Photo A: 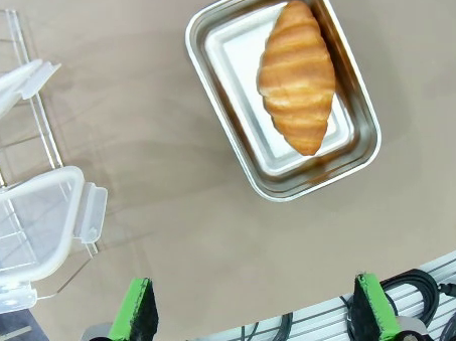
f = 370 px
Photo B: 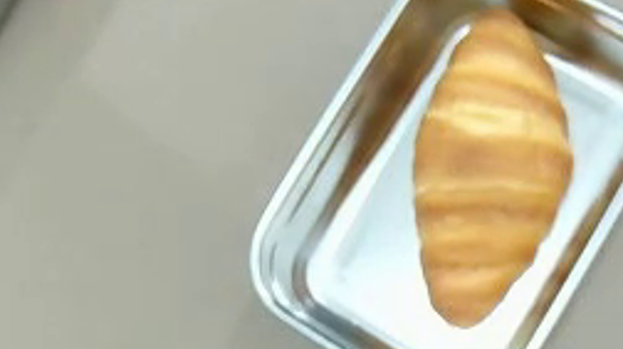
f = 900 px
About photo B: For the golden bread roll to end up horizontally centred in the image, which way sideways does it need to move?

left

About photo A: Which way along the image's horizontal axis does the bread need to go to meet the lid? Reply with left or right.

left

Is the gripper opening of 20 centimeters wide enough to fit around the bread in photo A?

yes

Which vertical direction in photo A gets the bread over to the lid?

down

